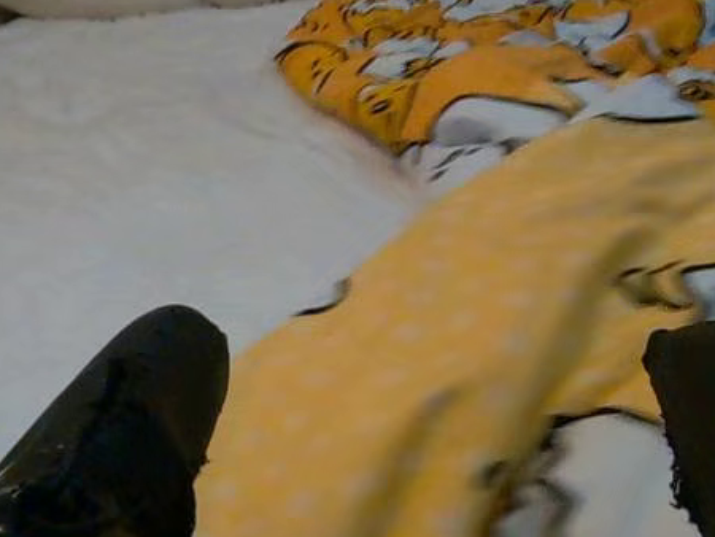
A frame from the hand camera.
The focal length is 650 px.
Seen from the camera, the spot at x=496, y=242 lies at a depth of 12.5 in.
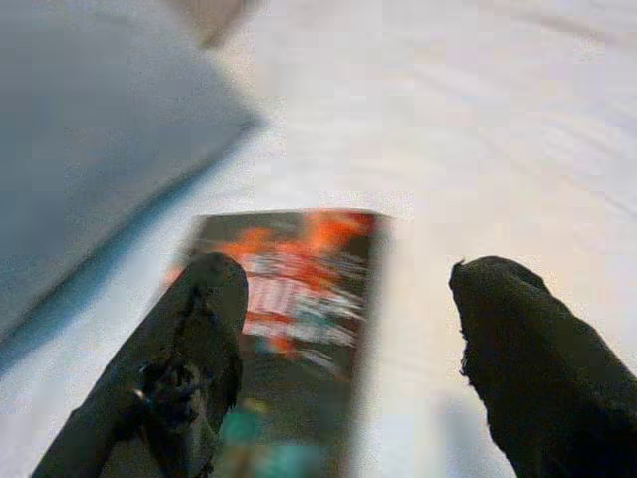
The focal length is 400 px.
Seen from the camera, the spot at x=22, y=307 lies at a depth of 9.3 in.
